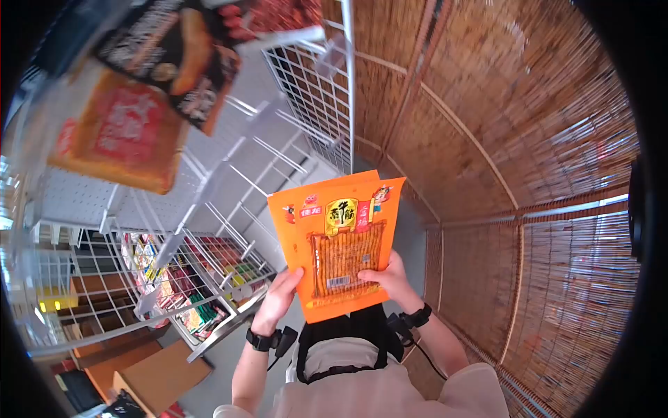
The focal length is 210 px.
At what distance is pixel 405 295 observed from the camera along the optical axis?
373mm

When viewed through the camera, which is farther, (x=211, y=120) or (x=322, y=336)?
(x=322, y=336)

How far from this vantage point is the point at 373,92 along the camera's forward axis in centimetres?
69.3

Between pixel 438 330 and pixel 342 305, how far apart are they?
0.219 m

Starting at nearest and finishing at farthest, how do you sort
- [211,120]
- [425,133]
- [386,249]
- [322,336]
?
[211,120]
[386,249]
[322,336]
[425,133]

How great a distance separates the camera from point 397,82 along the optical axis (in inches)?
22.30

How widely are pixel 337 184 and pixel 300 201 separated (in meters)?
0.055

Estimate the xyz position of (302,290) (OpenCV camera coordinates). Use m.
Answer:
(-0.031, 0.145, 0.360)

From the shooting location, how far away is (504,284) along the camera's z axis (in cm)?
47.5

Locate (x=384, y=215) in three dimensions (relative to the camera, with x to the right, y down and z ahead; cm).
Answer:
(10.7, 1.0, 34.5)

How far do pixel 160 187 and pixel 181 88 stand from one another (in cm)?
16.1

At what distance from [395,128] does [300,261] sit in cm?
75.4

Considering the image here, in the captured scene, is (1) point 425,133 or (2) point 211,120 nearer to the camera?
(2) point 211,120

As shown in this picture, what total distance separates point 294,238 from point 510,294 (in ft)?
2.243

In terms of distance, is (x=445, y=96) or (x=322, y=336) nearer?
(x=445, y=96)

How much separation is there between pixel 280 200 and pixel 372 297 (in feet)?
0.902

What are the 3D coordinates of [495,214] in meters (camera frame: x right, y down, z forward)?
(0.584, 0.019, 0.532)

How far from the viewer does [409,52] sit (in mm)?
418

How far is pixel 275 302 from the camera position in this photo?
324 mm

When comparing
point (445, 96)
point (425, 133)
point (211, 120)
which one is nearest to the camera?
point (211, 120)

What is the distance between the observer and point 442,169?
2.382ft

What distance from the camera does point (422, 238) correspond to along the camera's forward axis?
1489mm

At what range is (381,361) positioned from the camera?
38.4 centimetres
